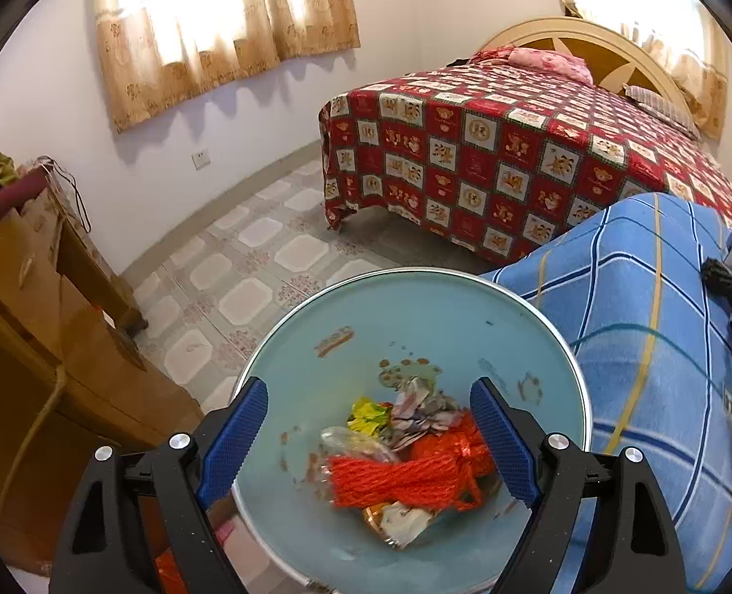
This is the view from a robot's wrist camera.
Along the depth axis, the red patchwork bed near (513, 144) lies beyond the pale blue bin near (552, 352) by 386 mm.
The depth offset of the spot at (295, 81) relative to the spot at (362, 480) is 1192 mm.
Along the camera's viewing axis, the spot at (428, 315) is 248 mm out.
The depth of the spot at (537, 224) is 651 mm.
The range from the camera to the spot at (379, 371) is 313 mm.
